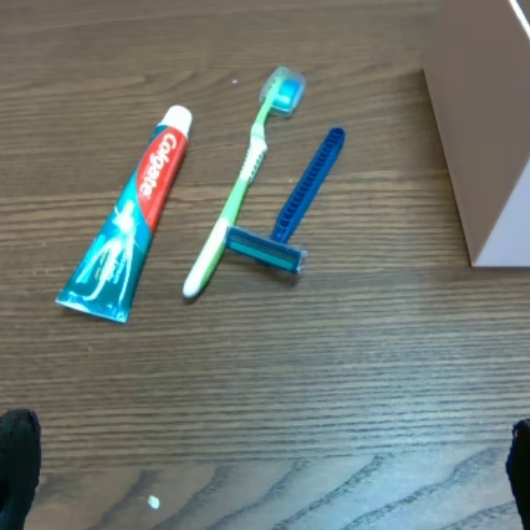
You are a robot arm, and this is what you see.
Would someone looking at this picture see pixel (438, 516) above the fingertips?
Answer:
No.
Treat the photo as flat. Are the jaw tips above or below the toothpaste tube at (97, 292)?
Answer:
In the photo, the jaw tips are below the toothpaste tube at (97, 292).
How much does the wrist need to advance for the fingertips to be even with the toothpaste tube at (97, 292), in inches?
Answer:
The fingertips would draw even with the toothpaste tube at (97, 292) after a forward move of 5.2 in.
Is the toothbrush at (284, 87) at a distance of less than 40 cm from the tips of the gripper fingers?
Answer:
yes
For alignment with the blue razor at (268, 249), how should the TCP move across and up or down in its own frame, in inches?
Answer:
The alignment correction needed for the blue razor at (268, 249) in the end effector's frame is 0.2 in to the left and 1.0 in down.
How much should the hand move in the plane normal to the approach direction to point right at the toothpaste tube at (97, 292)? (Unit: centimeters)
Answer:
In the gripper's frame, pointing the fingers straight at the toothpaste tube at (97, 292) calls for a shift of 8.8 cm to the left and 4.2 cm down.
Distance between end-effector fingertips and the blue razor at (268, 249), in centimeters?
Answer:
The straight-line distance between the gripper tips and the blue razor at (268, 249) is 15.2 cm.
